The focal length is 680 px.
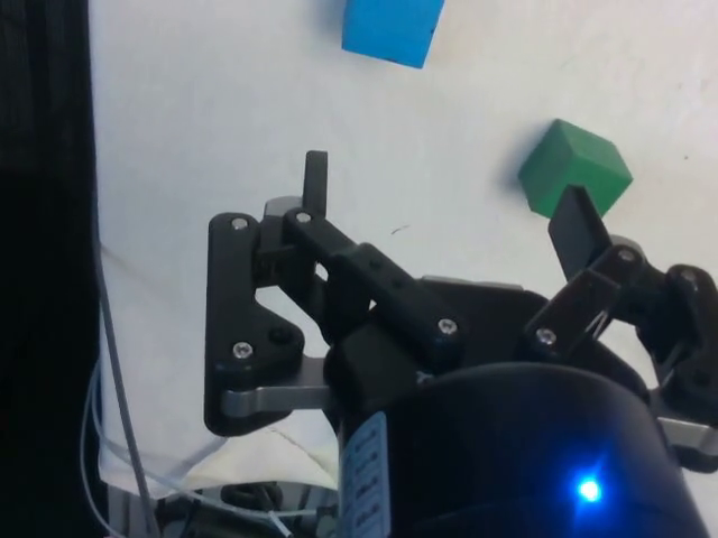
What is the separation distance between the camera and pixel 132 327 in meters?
0.614

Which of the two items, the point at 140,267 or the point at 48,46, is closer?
the point at 140,267

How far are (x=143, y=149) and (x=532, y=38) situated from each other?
281 mm

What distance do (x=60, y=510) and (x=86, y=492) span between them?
0.100 meters

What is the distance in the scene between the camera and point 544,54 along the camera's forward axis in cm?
45.2

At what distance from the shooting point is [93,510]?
0.834 m

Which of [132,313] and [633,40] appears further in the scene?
[132,313]

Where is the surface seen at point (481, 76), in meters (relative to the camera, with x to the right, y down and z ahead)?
(0.081, -0.138, 0.461)

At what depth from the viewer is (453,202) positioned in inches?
20.76

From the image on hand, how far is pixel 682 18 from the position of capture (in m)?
0.437

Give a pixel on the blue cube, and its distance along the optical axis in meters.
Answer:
[392, 30], 0.391 meters

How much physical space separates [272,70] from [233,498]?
1.667 ft

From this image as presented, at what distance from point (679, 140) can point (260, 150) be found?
0.301 meters

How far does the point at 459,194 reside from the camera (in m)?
0.523

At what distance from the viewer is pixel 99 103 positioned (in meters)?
0.474

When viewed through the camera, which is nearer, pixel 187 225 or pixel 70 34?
pixel 187 225

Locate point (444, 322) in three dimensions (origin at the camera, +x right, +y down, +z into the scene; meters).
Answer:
(0.017, 0.008, 0.140)

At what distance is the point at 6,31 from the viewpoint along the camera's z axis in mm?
1136
